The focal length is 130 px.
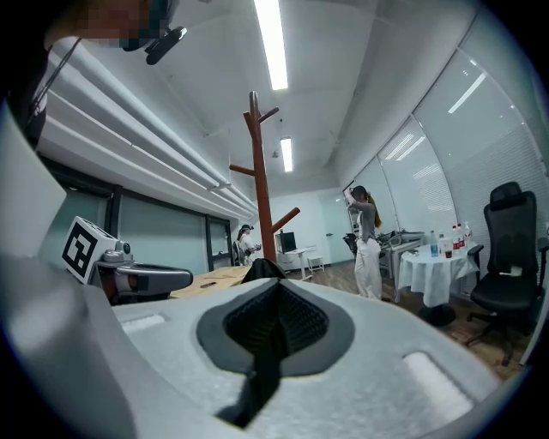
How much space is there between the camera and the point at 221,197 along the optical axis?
2.556 meters

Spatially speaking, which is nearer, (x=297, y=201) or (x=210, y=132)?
(x=210, y=132)

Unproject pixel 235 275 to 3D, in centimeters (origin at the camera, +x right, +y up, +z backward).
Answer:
(-51.4, -73.9, -149.1)

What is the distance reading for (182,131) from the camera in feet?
5.051

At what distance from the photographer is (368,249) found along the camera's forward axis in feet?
4.529

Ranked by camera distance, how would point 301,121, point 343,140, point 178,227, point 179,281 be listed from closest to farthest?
point 179,281
point 178,227
point 301,121
point 343,140

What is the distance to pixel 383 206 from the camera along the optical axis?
222.4 centimetres

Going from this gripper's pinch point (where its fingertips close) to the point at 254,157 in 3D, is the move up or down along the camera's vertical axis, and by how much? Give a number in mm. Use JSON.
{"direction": "up", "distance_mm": 237}

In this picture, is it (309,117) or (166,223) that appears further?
(309,117)

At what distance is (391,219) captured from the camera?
79.12 inches

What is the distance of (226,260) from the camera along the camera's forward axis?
10.381 feet

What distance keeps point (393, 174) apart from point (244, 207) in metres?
3.390

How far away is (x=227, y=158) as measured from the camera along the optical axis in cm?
302.5

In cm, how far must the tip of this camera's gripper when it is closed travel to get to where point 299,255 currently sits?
324.1

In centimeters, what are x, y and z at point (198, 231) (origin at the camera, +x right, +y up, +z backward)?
(-153.2, -28.9, -231.0)

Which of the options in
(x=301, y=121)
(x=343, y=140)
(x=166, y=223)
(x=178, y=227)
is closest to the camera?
(x=166, y=223)

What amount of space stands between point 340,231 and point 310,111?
3.487 m

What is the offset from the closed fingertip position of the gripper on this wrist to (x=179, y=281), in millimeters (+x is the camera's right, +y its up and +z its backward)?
(-126, -37, -36)

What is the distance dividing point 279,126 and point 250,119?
2789 millimetres

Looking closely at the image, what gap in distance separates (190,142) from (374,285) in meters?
3.490

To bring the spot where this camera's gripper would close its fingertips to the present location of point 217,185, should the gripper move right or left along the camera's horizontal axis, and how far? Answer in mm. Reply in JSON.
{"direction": "left", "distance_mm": 913}

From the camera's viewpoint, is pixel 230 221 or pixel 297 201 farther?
pixel 297 201

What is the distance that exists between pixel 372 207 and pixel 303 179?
3364 mm

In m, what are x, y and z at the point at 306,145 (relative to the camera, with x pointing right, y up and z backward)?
(0.828, 1.971, -3.282)

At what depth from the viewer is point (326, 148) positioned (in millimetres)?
3493

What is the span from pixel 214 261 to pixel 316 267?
9.985 feet

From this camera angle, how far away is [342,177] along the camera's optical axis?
3913mm
